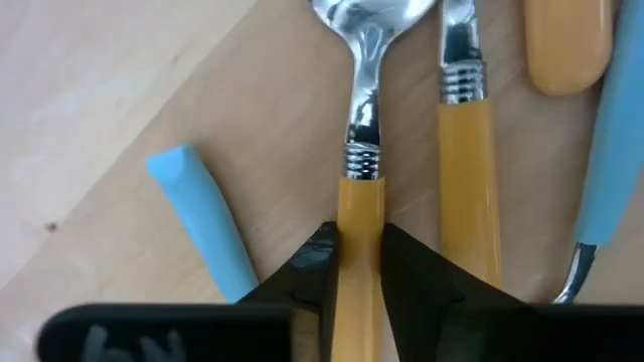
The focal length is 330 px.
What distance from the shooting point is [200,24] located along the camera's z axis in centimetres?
8.8

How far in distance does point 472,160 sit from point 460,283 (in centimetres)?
3.5

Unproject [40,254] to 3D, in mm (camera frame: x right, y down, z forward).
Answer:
(-103, 26, 117)

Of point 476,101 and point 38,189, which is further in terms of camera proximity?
point 38,189

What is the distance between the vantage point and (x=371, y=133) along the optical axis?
0.089 meters

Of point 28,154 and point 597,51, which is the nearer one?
point 597,51

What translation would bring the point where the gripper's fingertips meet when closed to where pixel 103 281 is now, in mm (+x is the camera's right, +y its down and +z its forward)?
(-91, 16, 8)

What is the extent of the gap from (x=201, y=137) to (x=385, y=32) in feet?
0.196

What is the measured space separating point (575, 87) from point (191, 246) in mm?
119

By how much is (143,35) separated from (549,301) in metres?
0.144

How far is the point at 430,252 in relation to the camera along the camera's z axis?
80 millimetres

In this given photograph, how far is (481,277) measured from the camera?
0.297 ft

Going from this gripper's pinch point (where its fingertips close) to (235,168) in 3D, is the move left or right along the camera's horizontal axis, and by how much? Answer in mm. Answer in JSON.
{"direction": "left", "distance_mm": 37}

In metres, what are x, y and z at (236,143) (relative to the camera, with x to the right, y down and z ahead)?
(-0.026, -0.012, 0.096)

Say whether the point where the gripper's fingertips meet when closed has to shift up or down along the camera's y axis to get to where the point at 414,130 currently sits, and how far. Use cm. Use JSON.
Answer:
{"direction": "up", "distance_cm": 3.4}

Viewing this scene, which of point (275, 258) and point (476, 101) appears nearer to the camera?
point (476, 101)

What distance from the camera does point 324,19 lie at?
0.275 ft

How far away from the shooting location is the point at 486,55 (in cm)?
8.2

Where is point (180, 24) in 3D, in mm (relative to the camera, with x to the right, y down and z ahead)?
(-40, -44, 89)

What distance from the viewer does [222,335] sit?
3.6 centimetres

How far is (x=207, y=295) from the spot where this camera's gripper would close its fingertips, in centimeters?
5.5

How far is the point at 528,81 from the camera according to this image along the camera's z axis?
0.269ft

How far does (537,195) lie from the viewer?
90 mm

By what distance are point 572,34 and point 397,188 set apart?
0.181ft
